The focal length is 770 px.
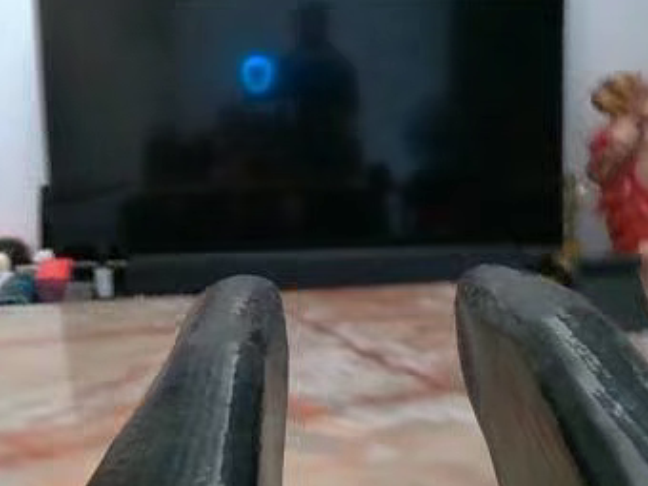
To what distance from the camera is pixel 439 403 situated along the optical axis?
1.811 feet

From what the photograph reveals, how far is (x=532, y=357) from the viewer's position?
0.247ft

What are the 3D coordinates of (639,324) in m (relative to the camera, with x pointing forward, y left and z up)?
(0.711, -0.286, -0.074)

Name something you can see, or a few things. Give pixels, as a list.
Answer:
- dark television [298,100]

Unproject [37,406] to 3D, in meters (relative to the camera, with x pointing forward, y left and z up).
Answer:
(0.569, 0.214, -0.122)

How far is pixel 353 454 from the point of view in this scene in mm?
475

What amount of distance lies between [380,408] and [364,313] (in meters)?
0.262

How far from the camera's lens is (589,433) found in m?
0.066

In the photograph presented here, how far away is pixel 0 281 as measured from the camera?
4.640 ft

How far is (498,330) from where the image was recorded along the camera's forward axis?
84mm

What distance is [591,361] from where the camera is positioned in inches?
2.86

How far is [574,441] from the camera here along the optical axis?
6.6cm

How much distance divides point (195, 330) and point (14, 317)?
85.9 centimetres
